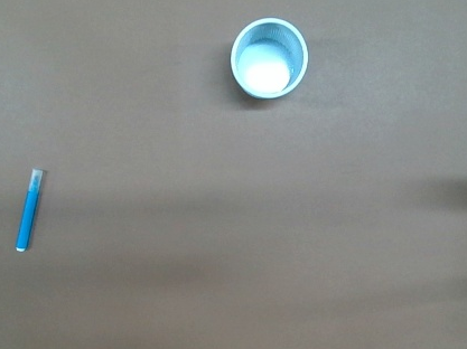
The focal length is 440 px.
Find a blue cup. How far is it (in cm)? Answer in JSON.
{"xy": [269, 58], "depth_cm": 59.2}
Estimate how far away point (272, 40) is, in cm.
57.9
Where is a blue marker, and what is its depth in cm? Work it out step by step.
Location: (28, 209)
Opposite edges: (20, 251), (38, 169)
Size in the image = sqrt((38 - 20)^2 + (251 - 169)^2) = 84 px
Physical size: about 13.2 cm
Depth = focal length * physical size / size in the image = 440 * 13.2 / 84 = 69.1 cm
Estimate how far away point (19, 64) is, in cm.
62.0
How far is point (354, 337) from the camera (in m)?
0.675
